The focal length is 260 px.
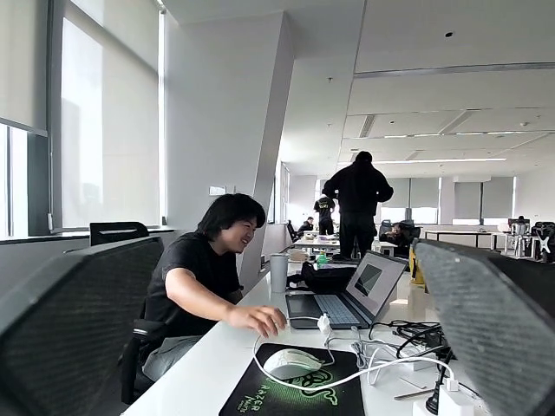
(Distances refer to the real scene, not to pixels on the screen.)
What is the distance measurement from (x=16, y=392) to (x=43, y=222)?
1925 mm

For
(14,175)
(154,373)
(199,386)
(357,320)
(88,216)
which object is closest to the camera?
(199,386)

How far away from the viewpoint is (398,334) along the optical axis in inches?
30.09

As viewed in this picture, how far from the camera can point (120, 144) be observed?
1.948 m

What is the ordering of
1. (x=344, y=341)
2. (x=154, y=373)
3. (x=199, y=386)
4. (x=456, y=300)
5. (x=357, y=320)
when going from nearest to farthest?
(x=456, y=300) → (x=199, y=386) → (x=344, y=341) → (x=357, y=320) → (x=154, y=373)

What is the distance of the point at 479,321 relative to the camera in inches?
2.41

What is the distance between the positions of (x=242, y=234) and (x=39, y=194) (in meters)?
1.239

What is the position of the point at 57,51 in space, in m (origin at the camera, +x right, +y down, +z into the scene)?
(-1.284, -1.003, 1.471)

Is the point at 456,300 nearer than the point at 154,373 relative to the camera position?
Yes

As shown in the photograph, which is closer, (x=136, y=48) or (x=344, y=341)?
(x=344, y=341)

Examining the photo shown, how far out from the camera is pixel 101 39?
1.753 meters

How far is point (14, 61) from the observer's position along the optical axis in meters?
1.273

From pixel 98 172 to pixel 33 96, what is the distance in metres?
0.521

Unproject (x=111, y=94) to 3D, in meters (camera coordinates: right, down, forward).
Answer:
(-1.218, -0.941, 1.860)

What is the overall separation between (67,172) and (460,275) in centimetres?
206.0

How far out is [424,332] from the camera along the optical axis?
68.6 cm

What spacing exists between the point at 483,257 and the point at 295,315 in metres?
0.869

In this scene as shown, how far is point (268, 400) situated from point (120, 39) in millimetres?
2488

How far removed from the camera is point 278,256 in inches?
46.51

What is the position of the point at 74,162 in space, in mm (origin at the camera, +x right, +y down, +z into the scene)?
(-1294, -404, 1623)

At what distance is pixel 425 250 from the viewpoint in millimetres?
79

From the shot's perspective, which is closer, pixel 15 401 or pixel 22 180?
pixel 15 401

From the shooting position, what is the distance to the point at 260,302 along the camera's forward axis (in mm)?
1030
